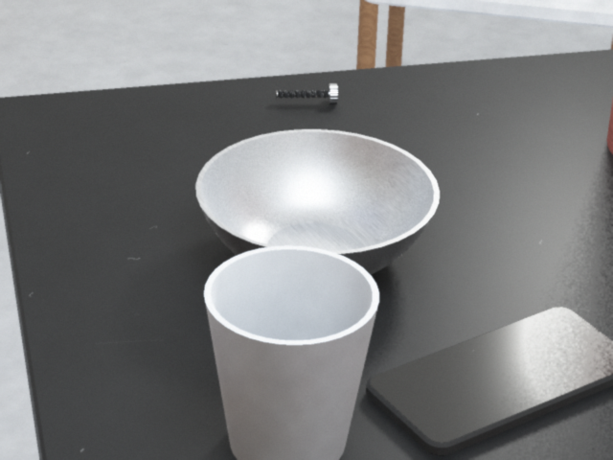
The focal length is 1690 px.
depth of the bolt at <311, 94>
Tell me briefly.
About 47.0 inches.
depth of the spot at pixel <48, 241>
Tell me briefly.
About 40.8 inches.
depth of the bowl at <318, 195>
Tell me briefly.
About 42.0 inches.
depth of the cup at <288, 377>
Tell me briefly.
About 31.8 inches.
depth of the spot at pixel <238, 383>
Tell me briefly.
About 32.5 inches.
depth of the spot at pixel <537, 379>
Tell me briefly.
About 36.1 inches.
